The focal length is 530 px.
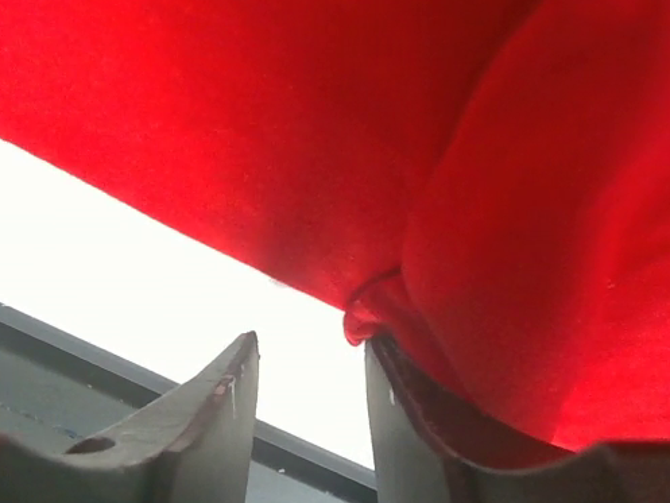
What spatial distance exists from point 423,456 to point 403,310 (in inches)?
2.07

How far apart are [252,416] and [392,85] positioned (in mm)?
85

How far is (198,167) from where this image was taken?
11.6 centimetres

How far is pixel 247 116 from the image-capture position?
0.341 ft

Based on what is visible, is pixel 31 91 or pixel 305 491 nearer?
pixel 31 91

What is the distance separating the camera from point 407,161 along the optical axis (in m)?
0.101

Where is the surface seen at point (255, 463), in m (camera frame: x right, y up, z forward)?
(-0.037, -0.099, 0.240)

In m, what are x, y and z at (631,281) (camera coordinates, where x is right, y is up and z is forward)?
(0.056, -0.006, 0.101)

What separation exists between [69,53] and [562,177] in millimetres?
95

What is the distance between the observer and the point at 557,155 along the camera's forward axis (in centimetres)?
8.8

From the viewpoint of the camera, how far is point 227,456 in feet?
0.309

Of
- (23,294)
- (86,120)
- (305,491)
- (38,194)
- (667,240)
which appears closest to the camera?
(667,240)

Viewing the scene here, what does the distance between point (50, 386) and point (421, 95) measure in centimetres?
22.5

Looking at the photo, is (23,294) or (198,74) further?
(23,294)

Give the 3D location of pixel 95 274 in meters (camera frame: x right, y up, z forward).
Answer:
(-0.078, -0.007, 0.166)

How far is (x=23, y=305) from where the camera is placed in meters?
0.193

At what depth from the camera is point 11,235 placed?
0.535ft

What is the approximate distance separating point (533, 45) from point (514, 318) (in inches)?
2.02

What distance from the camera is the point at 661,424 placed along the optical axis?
0.413ft

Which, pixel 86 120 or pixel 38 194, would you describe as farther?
pixel 38 194

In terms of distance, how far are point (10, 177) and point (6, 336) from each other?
0.344ft

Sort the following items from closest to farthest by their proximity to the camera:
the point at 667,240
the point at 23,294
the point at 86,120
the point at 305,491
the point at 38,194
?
1. the point at 667,240
2. the point at 86,120
3. the point at 38,194
4. the point at 23,294
5. the point at 305,491

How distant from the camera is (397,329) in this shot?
12.7 centimetres
